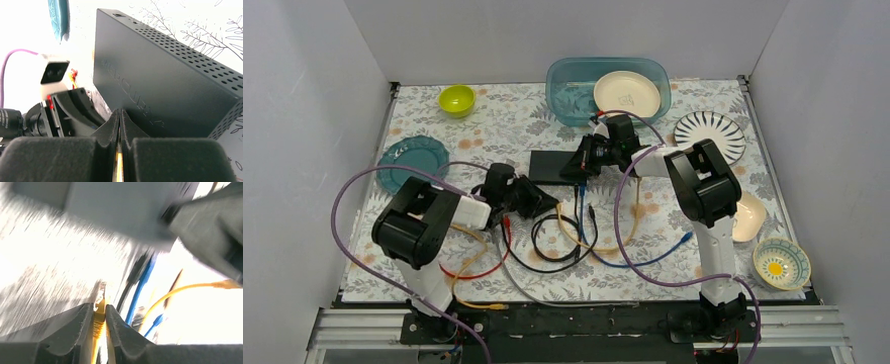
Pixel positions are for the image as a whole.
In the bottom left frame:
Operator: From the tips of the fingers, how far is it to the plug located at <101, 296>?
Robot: 16 mm.
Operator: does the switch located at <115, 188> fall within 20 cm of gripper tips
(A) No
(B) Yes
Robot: (B) Yes
